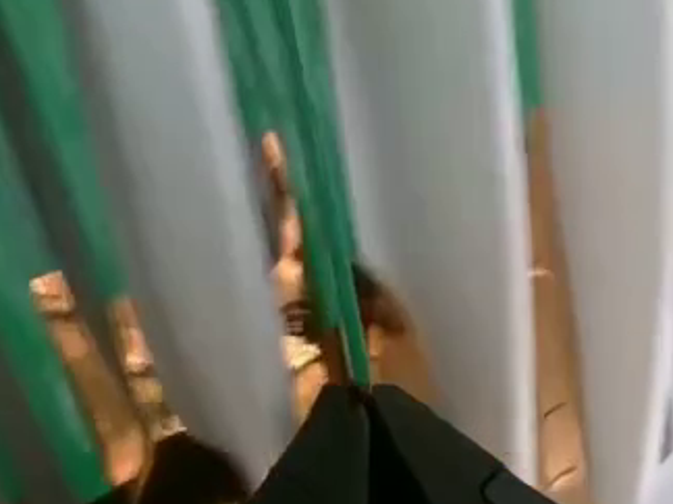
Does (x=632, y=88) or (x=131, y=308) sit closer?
(x=131, y=308)

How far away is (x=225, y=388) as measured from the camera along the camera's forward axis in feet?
0.35

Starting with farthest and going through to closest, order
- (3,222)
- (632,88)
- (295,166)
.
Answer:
(632,88)
(295,166)
(3,222)

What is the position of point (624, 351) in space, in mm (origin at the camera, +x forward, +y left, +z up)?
(165, -69, -24)

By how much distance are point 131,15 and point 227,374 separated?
5.6 centimetres

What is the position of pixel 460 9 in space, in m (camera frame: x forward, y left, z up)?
(0.125, -0.022, 0.043)

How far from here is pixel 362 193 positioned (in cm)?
13.0

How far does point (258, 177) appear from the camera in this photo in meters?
0.11

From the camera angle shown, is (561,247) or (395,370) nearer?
(395,370)

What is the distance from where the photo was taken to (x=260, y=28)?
11.3cm

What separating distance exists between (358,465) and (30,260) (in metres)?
0.06

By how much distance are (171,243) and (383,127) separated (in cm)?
4.8

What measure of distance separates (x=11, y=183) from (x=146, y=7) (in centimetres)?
3.2

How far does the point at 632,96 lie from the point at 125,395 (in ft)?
0.41

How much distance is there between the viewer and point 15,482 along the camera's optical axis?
10.0 centimetres

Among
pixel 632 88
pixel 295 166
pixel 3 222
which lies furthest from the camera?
pixel 632 88

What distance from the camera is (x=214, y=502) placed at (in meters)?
0.11

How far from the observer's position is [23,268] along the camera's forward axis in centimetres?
9.7

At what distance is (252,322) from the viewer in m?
0.11

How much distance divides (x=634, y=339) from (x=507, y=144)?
0.07m

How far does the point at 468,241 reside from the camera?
13.2 centimetres

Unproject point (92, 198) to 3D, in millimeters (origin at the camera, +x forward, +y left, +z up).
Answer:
(100, 37, 8)

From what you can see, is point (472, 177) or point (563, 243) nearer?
point (472, 177)
